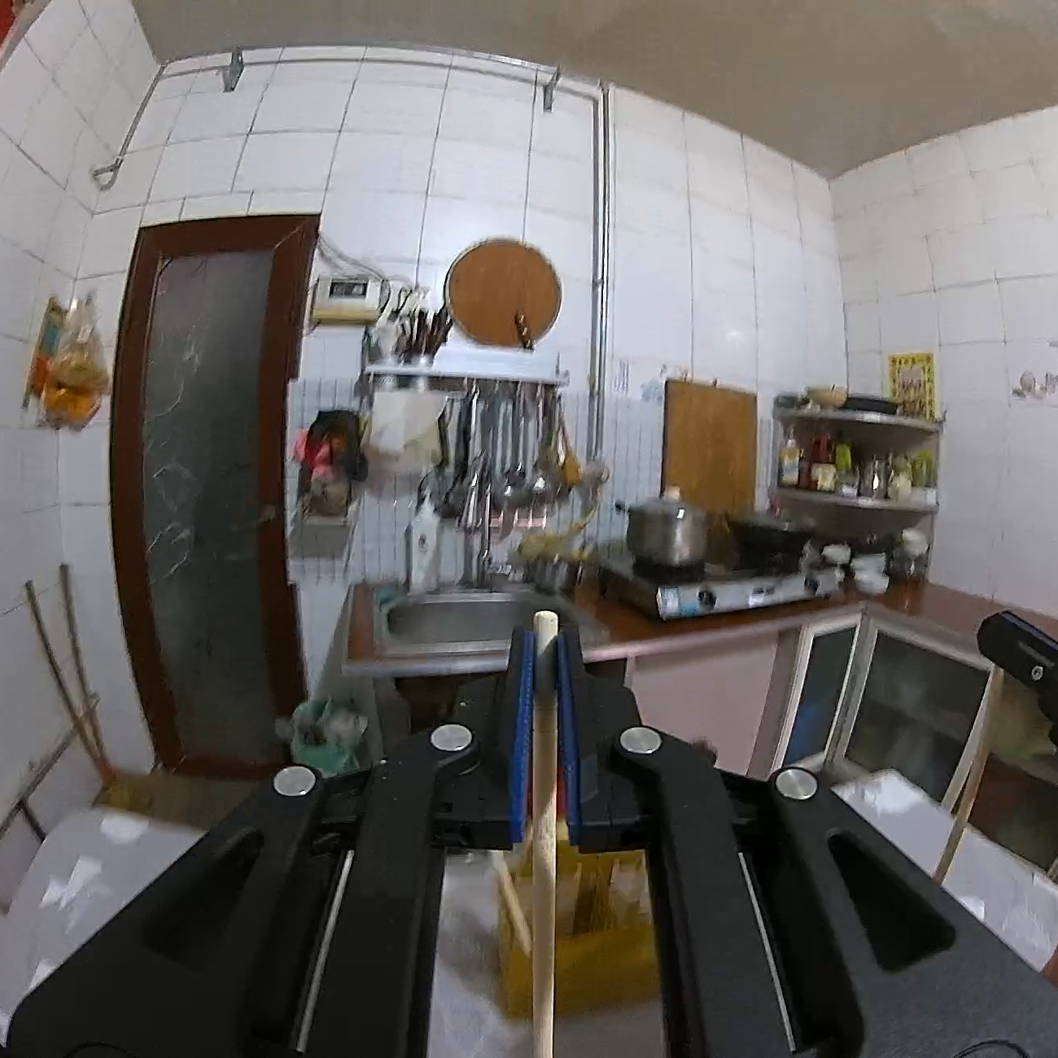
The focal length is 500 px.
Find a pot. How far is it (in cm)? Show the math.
Location: (667, 531)
Opposite edges: (625, 541), (707, 520)
Size in pixels = sqrt((707 - 625)^2 + (541 - 520)^2) = 85 px
True size: about 23.8 cm
Depth = focal length * true size / size in pixels = 500 * 23.8 / 85 = 140.0 cm
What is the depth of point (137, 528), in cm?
118.6
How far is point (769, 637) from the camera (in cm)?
132.5
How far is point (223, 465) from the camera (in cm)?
127.2
